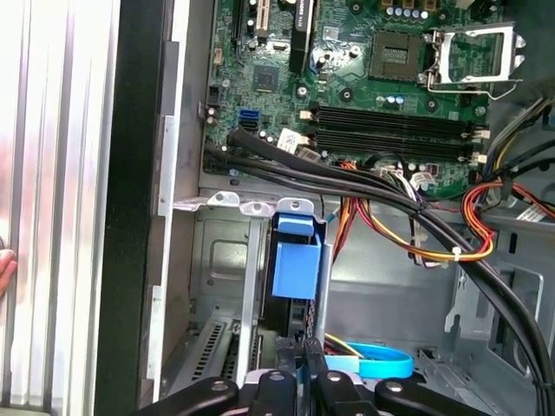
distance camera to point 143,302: 149 mm
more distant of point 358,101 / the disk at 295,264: point 358,101
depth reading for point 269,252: 171 mm
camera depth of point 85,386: 335 mm
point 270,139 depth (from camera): 287 mm
